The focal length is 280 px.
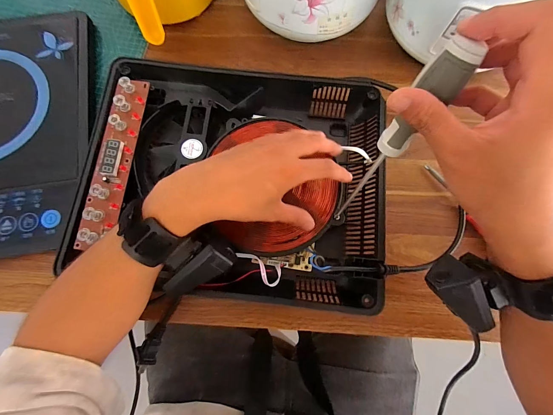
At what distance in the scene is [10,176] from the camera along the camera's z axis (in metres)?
0.37

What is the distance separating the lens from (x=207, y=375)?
452 mm

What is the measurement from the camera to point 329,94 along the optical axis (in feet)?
1.19

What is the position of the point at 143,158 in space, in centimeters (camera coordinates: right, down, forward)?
(-16.0, -5.9, 33.5)

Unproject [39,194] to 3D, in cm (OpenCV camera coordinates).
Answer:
(-30.0, -1.6, 35.1)

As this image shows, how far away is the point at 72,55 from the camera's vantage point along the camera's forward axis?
1.283 feet

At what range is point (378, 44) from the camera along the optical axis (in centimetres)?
41.2

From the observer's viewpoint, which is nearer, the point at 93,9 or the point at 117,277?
the point at 117,277

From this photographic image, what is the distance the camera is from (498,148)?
0.510 feet

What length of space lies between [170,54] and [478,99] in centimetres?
39.7

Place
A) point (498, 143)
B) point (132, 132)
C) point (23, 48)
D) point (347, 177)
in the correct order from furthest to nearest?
1. point (23, 48)
2. point (132, 132)
3. point (347, 177)
4. point (498, 143)

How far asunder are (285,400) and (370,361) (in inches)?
5.88

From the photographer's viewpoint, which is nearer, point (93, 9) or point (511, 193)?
point (511, 193)

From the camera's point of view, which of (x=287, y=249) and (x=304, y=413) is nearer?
(x=287, y=249)

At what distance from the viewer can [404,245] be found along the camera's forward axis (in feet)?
1.14

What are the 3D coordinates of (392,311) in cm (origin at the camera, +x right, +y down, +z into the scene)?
(13.7, 12.3, 32.7)

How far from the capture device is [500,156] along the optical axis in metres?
0.16

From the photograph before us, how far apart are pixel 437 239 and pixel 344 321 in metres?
0.16

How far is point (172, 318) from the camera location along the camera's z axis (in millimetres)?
328

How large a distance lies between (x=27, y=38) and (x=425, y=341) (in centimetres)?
83.2

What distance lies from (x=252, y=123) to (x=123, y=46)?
25.9cm

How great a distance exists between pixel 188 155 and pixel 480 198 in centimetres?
28.4

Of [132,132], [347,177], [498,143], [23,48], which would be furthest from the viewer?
[23,48]
